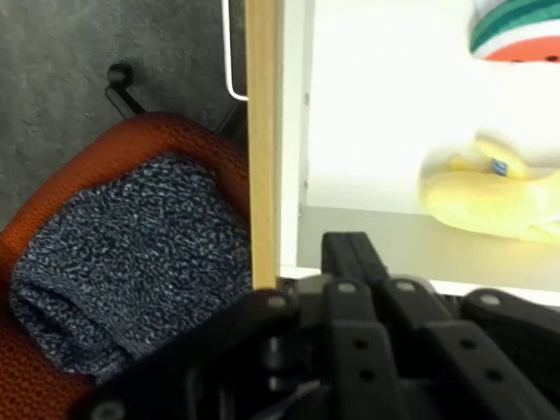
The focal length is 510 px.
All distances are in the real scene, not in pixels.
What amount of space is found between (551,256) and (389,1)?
0.804 feet

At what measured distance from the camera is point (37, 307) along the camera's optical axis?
2.870 ft

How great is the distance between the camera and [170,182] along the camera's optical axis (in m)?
0.749

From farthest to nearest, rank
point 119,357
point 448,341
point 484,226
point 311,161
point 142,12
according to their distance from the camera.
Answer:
point 142,12 → point 119,357 → point 311,161 → point 484,226 → point 448,341

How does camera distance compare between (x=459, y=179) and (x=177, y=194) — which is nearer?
(x=459, y=179)

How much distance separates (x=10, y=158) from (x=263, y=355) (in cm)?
168.3

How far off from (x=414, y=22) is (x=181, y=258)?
48.3 cm

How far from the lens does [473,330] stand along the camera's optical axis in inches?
4.12

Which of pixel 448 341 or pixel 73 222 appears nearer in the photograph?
pixel 448 341

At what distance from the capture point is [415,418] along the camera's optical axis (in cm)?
8.8

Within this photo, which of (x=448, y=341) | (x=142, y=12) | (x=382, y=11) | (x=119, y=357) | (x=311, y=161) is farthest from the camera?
(x=142, y=12)

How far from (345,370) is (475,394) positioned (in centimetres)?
2.1

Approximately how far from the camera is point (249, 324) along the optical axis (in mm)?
112

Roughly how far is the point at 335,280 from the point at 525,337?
0.044 meters

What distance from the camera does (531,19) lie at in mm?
349

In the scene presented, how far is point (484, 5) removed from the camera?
0.379 meters

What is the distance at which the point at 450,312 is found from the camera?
0.122 meters

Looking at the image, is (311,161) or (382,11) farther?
(311,161)

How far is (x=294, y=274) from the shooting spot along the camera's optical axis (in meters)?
0.438

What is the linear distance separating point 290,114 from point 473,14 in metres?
0.154

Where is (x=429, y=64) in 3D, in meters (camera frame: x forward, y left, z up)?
(0.409, -0.118, 0.115)

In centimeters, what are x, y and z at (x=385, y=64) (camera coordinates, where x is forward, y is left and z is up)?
(41.5, -8.5, 11.7)

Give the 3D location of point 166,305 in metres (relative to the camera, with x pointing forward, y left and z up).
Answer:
(0.758, 0.171, -0.143)
